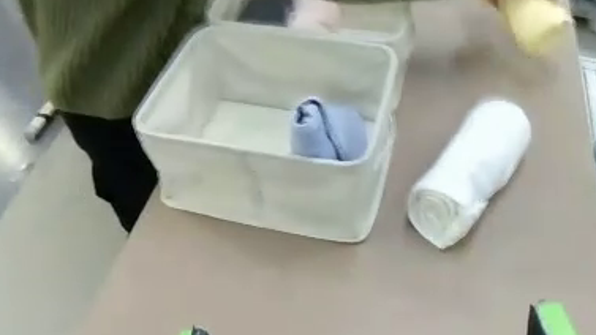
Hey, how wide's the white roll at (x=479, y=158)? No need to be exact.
8 cm
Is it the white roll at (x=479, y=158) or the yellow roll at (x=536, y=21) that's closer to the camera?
The white roll
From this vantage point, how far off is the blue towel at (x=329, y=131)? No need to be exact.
60 cm
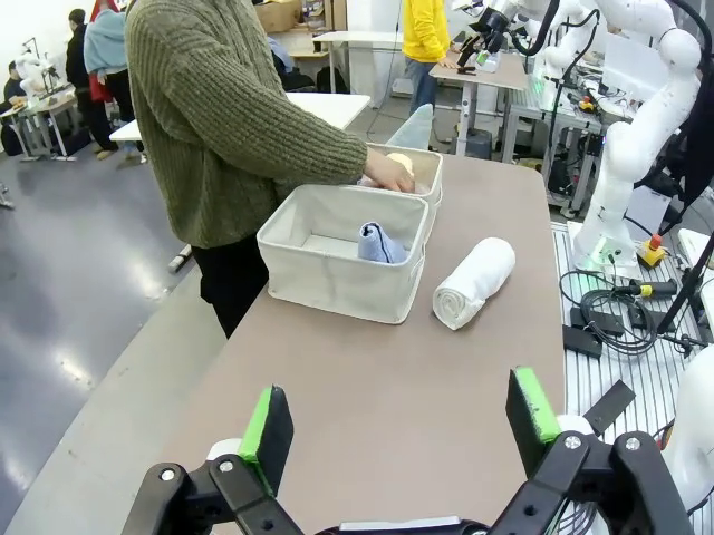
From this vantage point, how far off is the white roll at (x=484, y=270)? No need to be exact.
72 cm
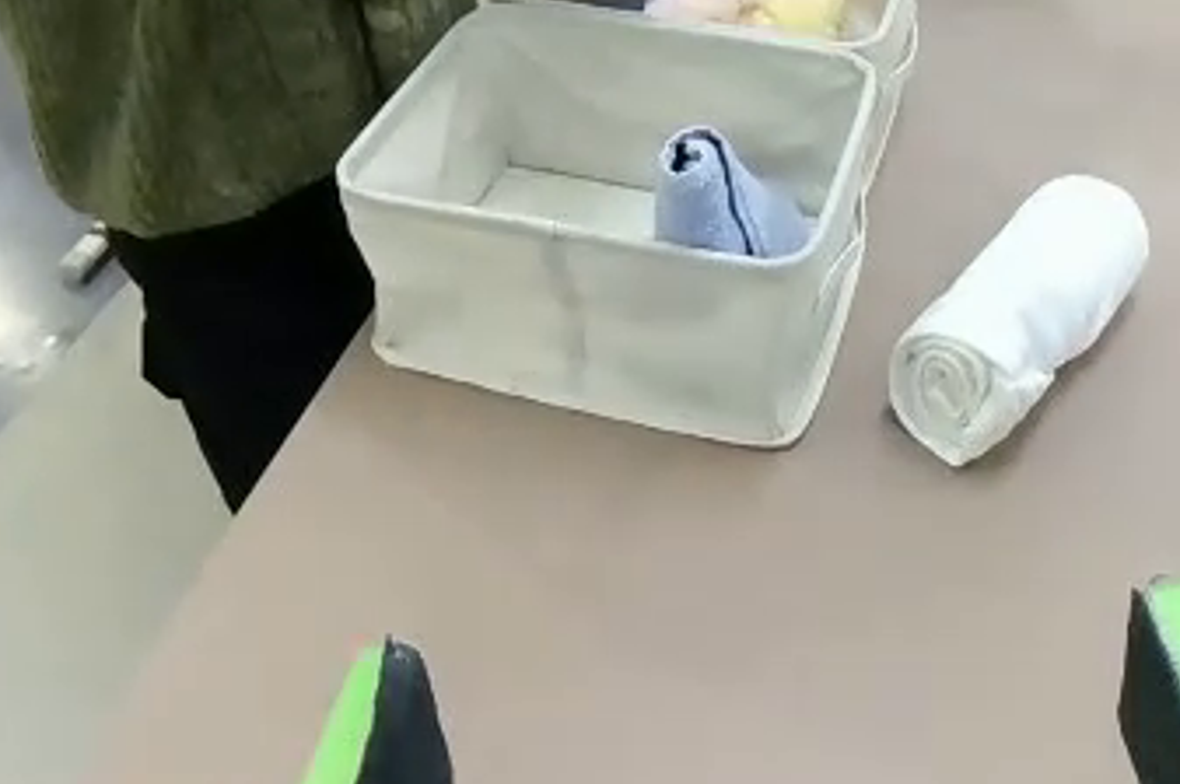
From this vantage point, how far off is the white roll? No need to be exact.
71 cm
